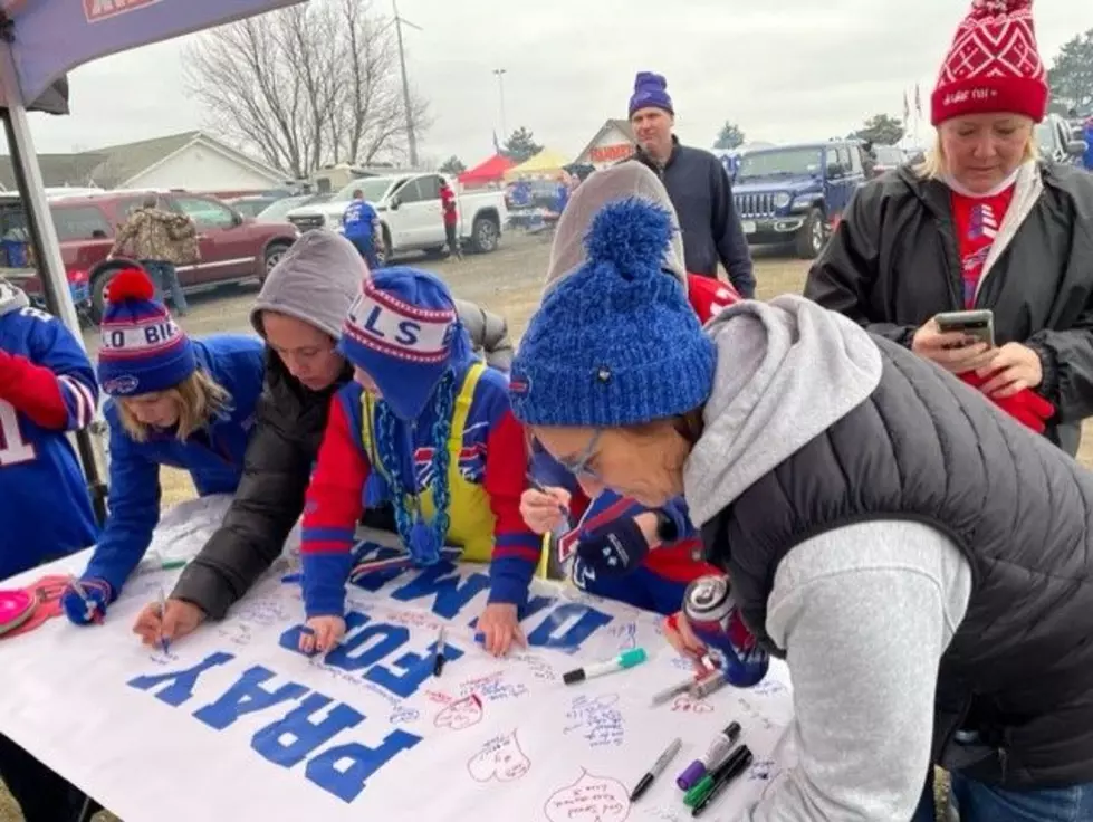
The distance from the camera to the purple marker located at (709,757) minus the distance to the blue knit hat with pom located at (614,333) comes out to 0.3 m.
The distance between the lens and the eyeglasses is 1.6 m.
When the green marker located at (606,667) and pixel (921,652) are compared by distance to the camera, the closer is pixel (921,652).
Along the camera's viewing axis, pixel (657,287) is 1.5 m out.
The nearer to the camera, of the blue glove located at (613,548) and pixel (1041,494), is pixel (1041,494).
The range from the camera to pixel (220,395) is 2.7 m.
